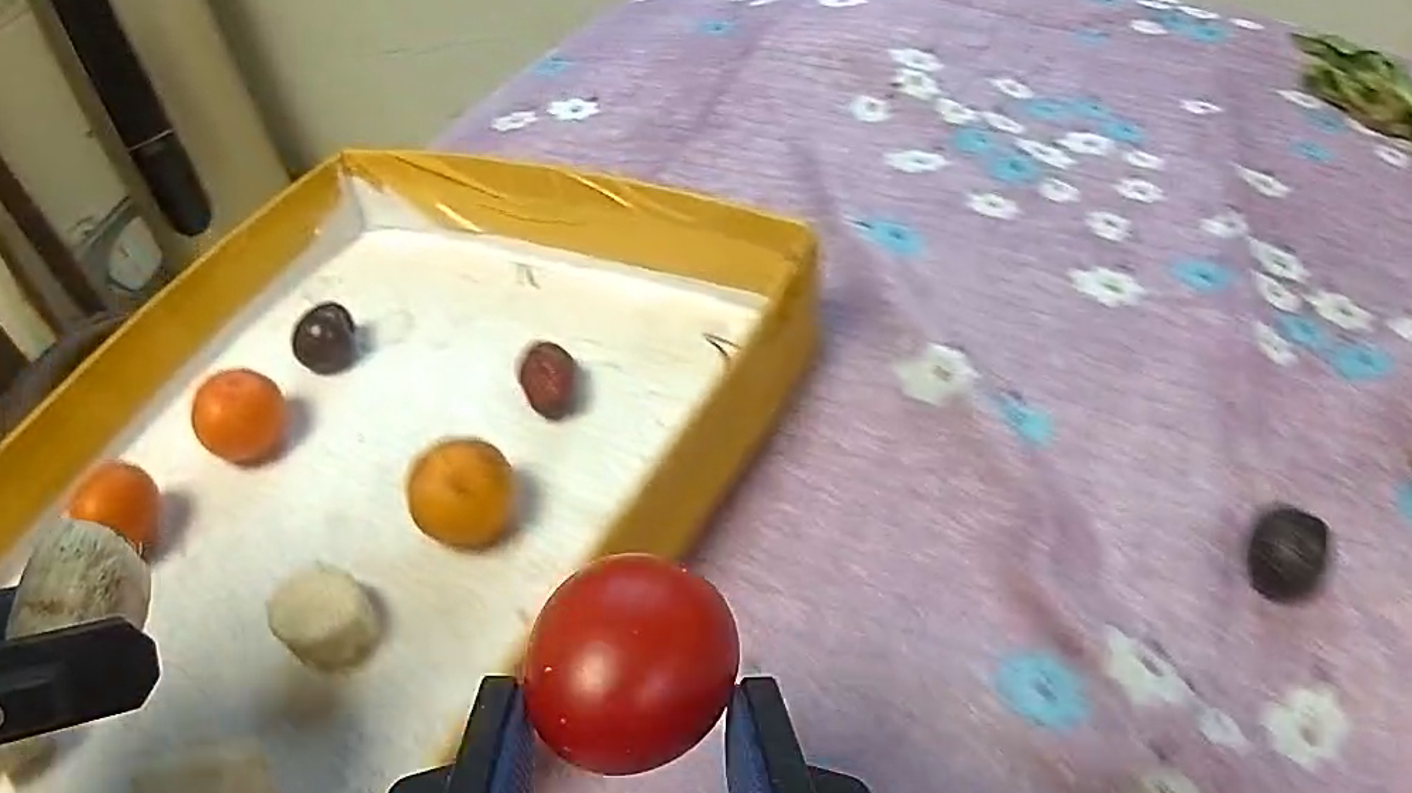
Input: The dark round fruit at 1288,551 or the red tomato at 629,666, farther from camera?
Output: the dark round fruit
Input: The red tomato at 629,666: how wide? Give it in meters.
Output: 0.03m
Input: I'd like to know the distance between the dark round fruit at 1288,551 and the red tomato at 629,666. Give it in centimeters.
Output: 18cm
